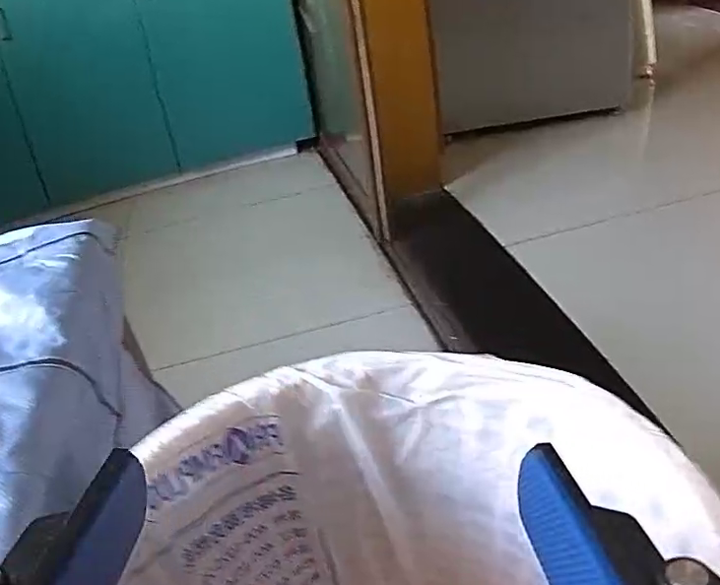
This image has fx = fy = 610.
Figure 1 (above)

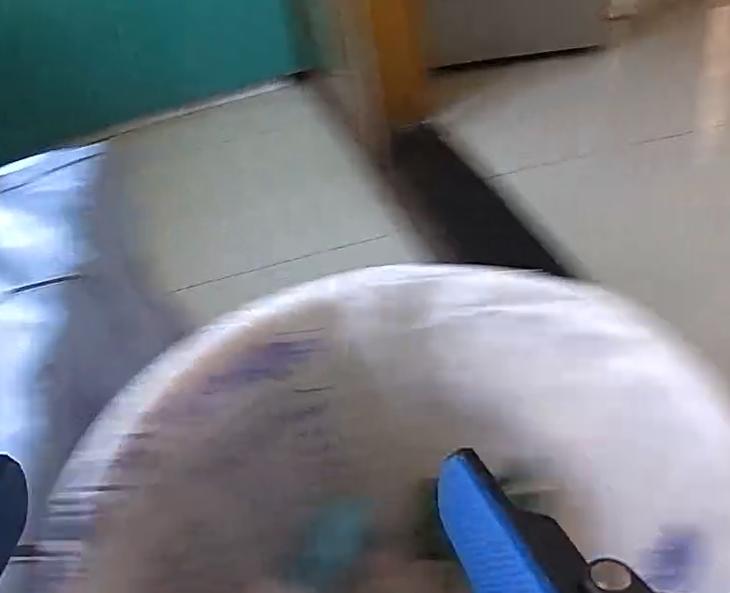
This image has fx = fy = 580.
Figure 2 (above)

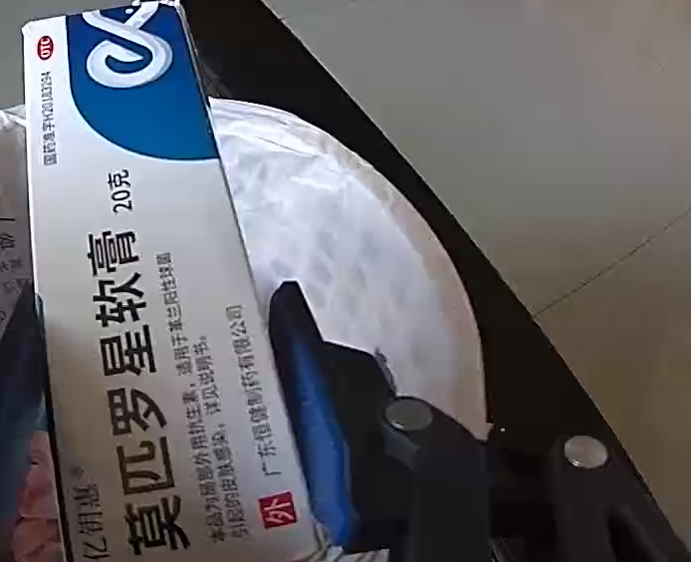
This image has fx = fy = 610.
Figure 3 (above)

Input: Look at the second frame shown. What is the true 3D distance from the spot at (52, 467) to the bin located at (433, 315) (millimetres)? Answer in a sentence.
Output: That's roughly 192 millimetres.
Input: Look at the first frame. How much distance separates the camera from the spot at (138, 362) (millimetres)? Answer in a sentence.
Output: It's about 450 millimetres away.
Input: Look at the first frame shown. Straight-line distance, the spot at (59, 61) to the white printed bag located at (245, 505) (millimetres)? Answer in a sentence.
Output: It comes to 1591 millimetres.
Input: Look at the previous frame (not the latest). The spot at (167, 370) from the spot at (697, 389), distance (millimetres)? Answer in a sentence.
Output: It's about 233 millimetres.
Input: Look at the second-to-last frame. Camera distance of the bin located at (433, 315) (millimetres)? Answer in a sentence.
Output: It's about 293 millimetres away.
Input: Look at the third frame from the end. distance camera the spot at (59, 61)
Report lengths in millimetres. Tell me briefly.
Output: 1461 millimetres.
